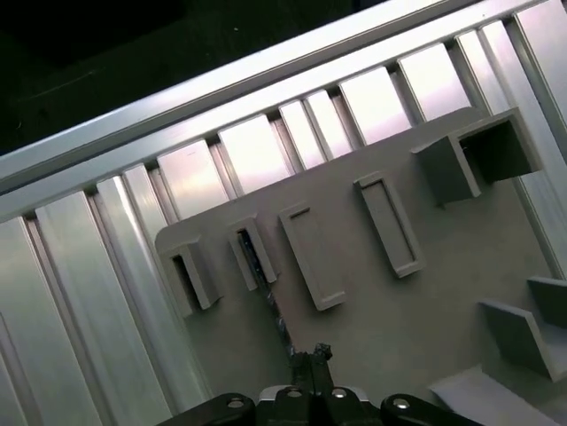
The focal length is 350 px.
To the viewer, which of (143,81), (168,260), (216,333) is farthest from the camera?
(143,81)

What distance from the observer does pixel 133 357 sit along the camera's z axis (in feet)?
0.670

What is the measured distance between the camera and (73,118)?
1.031 metres

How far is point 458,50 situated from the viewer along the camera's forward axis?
21.8 centimetres

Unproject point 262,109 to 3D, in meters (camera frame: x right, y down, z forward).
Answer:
(-0.012, -0.066, 0.213)

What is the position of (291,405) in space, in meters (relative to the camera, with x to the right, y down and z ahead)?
(0.003, 0.058, 0.108)

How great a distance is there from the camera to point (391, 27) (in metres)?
0.217

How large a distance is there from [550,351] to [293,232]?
0.145m

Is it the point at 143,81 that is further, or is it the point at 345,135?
the point at 143,81

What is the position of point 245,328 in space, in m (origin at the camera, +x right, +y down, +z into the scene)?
(-0.021, 0.064, 0.201)

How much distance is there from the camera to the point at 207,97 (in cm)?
21.2

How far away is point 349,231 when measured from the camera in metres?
0.204

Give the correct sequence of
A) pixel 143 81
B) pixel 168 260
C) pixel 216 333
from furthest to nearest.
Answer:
1. pixel 143 81
2. pixel 216 333
3. pixel 168 260

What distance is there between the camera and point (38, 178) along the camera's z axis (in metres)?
0.210

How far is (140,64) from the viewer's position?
1044 mm

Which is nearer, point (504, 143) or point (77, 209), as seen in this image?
point (504, 143)

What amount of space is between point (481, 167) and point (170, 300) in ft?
0.653

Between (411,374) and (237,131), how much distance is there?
0.175 m

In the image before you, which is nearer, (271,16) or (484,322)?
(484,322)

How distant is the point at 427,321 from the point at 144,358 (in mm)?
166

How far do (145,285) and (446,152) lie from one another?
18.1 cm

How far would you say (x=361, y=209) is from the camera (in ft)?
0.669

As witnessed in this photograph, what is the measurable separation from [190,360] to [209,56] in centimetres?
102.9
